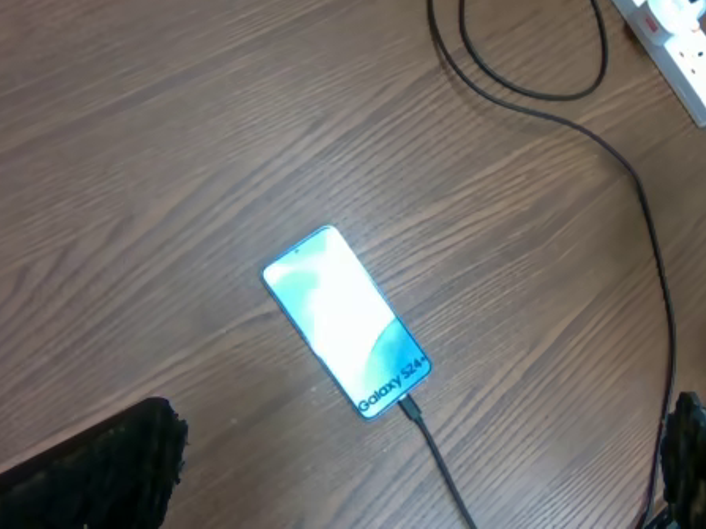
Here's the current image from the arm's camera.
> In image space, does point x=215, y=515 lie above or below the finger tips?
Below
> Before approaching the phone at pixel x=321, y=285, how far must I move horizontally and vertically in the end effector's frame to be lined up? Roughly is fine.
Left: 9cm / down: 15cm
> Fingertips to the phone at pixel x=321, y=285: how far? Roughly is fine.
Roughly 36cm
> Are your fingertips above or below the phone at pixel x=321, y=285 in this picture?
Below
